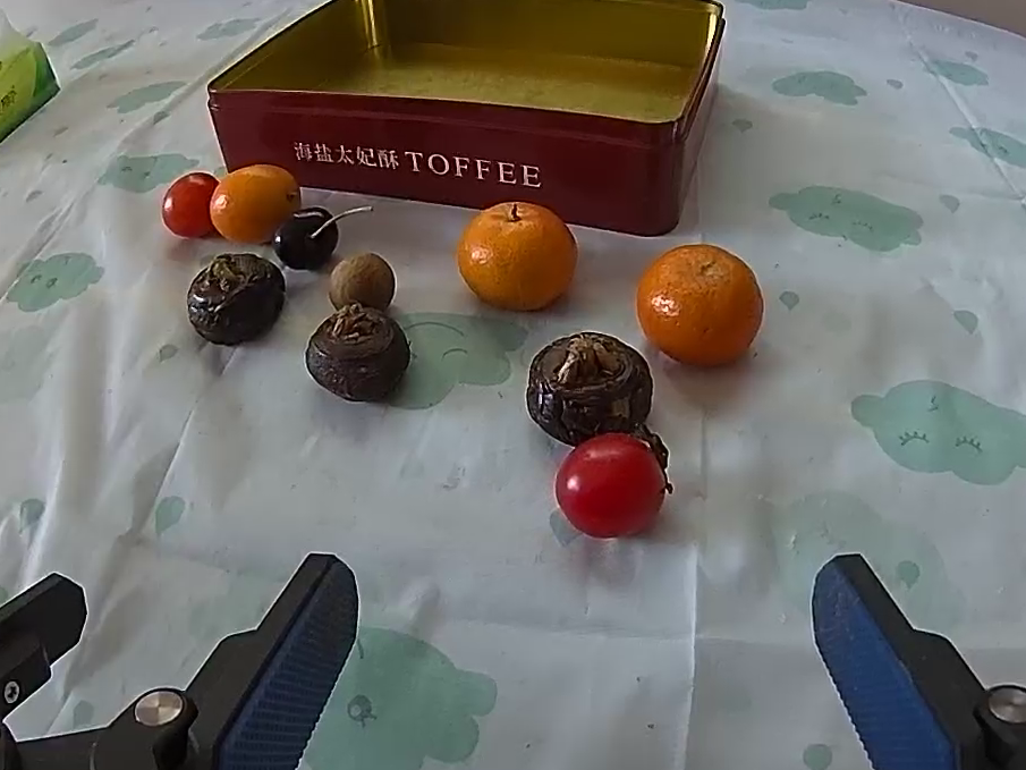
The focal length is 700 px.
1. Drawing a vertical line through the small red tomato at (x=610, y=480), how many of the dark round fruit at (x=238, y=290) and the small red tomato at (x=610, y=480) lie strictly to its right in the picture: one or none?
none
2. On a mirror-reversed display of this view, which side of the small red tomato at (x=610, y=480) would the dark round fruit at (x=238, y=290) show up on, left or right?
right
3. Using top-left origin pixel coordinates, which of the dark round fruit at (x=238, y=290) or the small red tomato at (x=610, y=480) has the minimum vertical coordinate?
the dark round fruit
